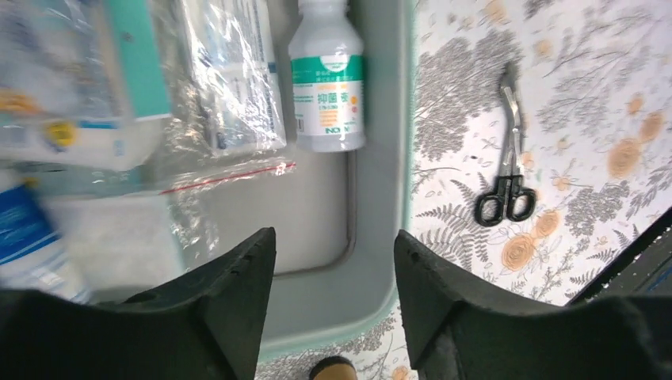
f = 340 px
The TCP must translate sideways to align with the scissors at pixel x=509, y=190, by 16 cm to the right.
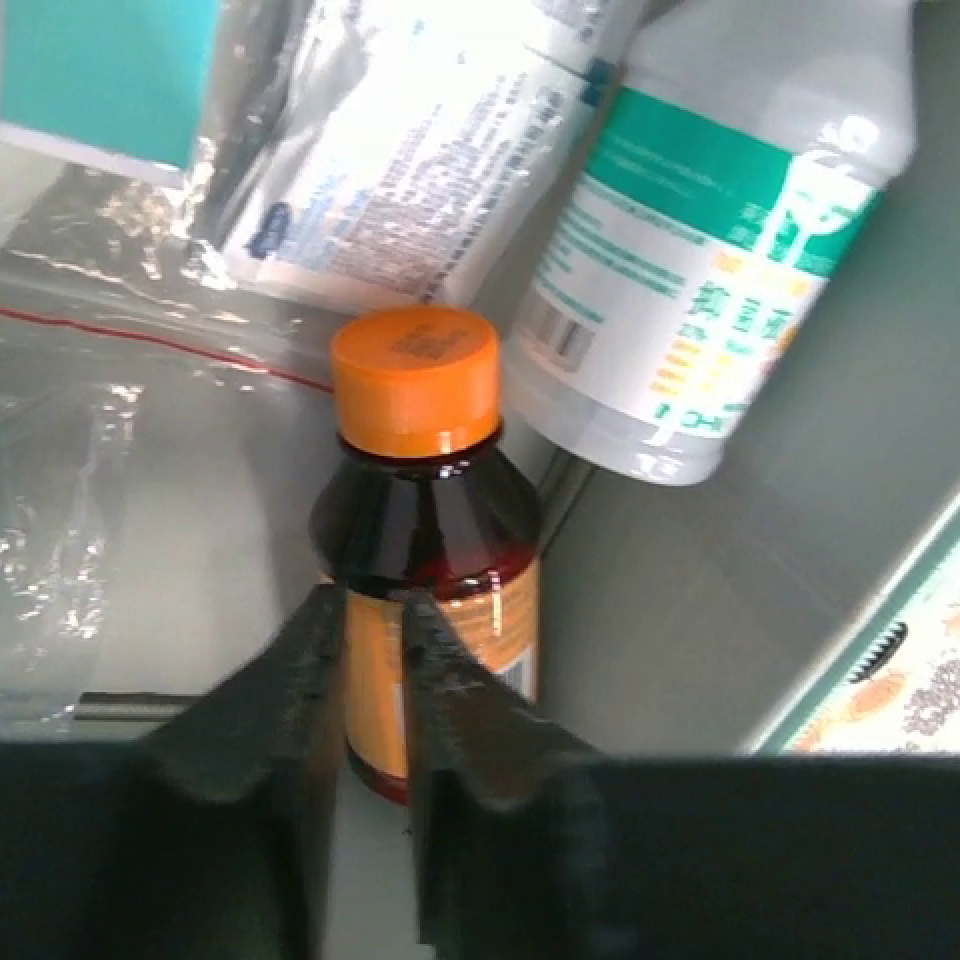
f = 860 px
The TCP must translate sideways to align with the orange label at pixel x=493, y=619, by 2 cm to the right.
